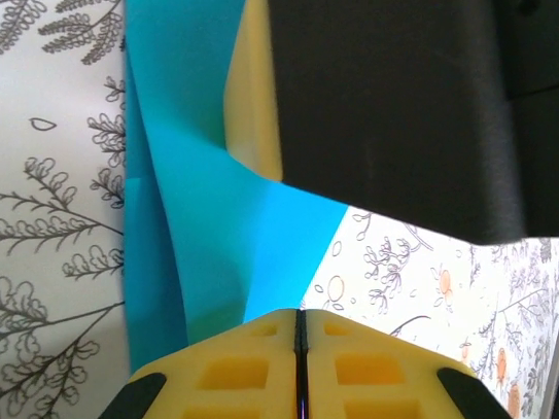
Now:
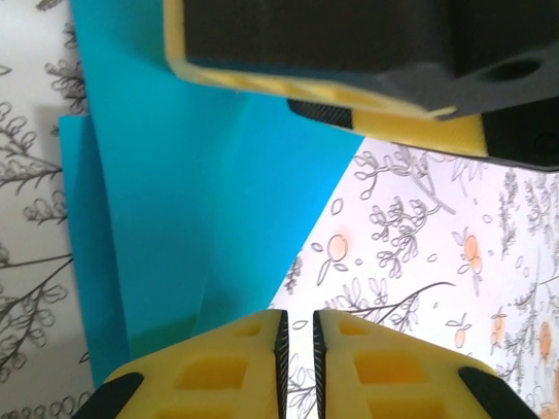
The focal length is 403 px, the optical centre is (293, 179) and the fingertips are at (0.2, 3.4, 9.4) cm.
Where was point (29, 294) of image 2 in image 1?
[64, 352]
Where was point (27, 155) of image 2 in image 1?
[67, 211]
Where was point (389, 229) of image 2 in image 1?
[379, 267]
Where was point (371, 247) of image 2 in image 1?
[363, 286]
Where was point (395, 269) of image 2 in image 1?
[383, 305]
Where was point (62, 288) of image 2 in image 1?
[94, 344]
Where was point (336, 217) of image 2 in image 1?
[335, 259]
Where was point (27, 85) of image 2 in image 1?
[69, 140]
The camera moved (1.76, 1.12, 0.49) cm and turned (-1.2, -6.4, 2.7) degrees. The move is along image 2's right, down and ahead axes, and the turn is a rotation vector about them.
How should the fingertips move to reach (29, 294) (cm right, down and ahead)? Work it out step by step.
In image 1: (64, 352)
Lens distortion: small
Corrected for the turn = (64, 352) rotated by (1.2, 6.4, -2.7) degrees = (129, 342)
Disparity in x = 129 - 29 = 100 px
Pixels from centre = 129 - 293 = -164 px
Depth = (focal length · move right - pixels from centre · move ahead) / disparity = (403 · 1.76 - (-164) · 0.49) / 100 = (709.28 - (-80.36)) / 100 = 789.64 / 100 = 7.9 cm
Right of the camera = (x - centre x) · depth / focal length = (29 - 293) · 7.9 / 403 = -5.2 cm
Down from the camera = (y - centre y) · depth / focal length = (294 - 179) · 7.9 / 403 = 2.3 cm
From the fingertips = (right, down, depth) - fingertips = (-5.2, 2.3, 7.9) - (0.2, 3.4, 9.4) = (-5.4, -1.1, -1.5) cm
Between the fingers? no
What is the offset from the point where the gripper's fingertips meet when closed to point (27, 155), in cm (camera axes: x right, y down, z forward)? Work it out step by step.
In image 1: (67, 211)
Lens distortion: small
Corrected for the turn = (67, 211) rotated by (1.2, 6.4, -2.7) degrees = (125, 210)
Disparity in x = 125 - 27 = 98 px
Pixels from centre = 125 - 293 = -168 px
Depth = (focal length · move right - pixels from centre · move ahead) / disparity = (403 · 1.76 - (-168) · 0.49) / 98 = (709.28 - (-82.32)) / 98 = 791.6 / 98 = 8.1 cm
Right of the camera = (x - centre x) · depth / focal length = (27 - 293) · 8.1 / 403 = -5.3 cm
Down from the camera = (y - centre y) · depth / focal length = (155 - 179) · 8.1 / 403 = -0.5 cm
From the fingertips = (right, down, depth) - fingertips = (-5.3, -0.5, 8.1) - (0.2, 3.4, 9.4) = (-5.5, -3.9, -1.3) cm
Between the fingers? no
